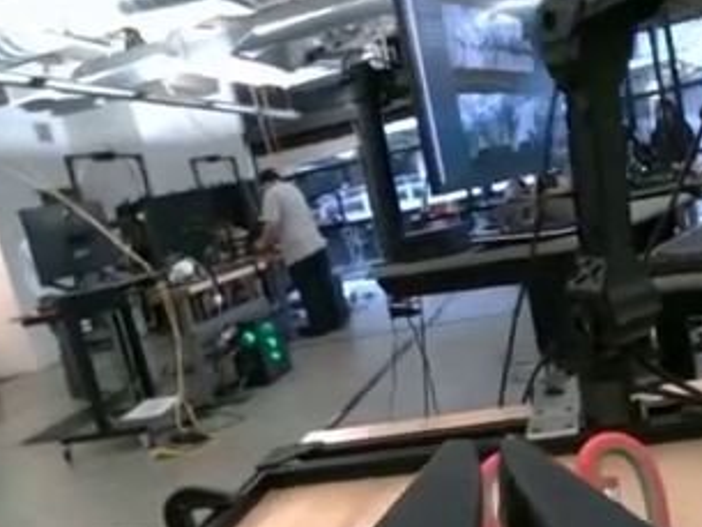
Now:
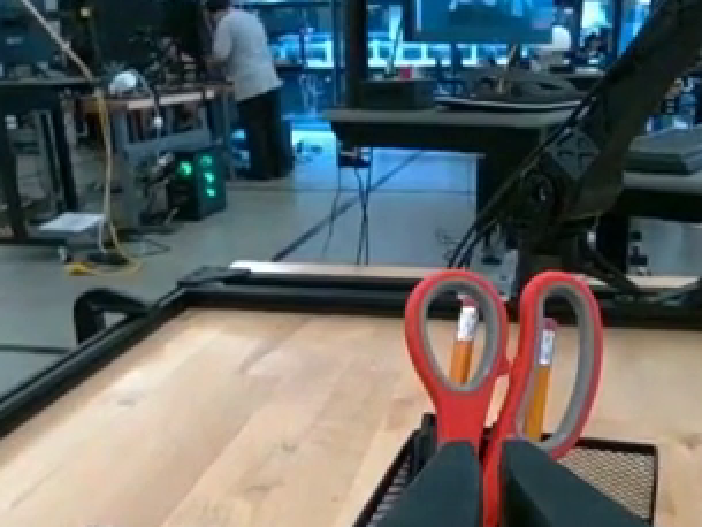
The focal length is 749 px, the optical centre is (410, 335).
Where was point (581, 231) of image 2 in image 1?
[635, 349]
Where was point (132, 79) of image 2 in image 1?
[189, 266]
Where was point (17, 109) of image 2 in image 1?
[90, 313]
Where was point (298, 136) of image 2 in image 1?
[349, 287]
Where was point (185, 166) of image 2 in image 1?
[248, 336]
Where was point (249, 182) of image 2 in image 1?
[310, 339]
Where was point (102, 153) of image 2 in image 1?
[171, 337]
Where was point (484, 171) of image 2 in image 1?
[532, 294]
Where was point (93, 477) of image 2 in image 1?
out of view
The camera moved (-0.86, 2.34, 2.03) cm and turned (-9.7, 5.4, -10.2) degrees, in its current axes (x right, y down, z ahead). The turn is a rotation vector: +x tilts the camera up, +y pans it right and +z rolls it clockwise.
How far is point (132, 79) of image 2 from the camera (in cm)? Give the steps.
Match in image 1: (189, 266)
Lens distortion: small
With the camera's turn undone = (189, 266) rotated by (9.7, -5.4, 10.2) degrees = (129, 83)
Parallax in y = 83 - 79 = 4 px, too small to triangulate
Depth ≈ 413.1 cm
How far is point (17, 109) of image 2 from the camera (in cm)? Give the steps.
Match in image 1: (90, 313)
Lens distortion: small
With the camera's turn undone = (90, 313) rotated by (9.7, -5.4, 10.2) degrees = (14, 113)
Parallax in y = 113 - 109 = 4 px, too small to triangulate
Depth ≈ 372.6 cm
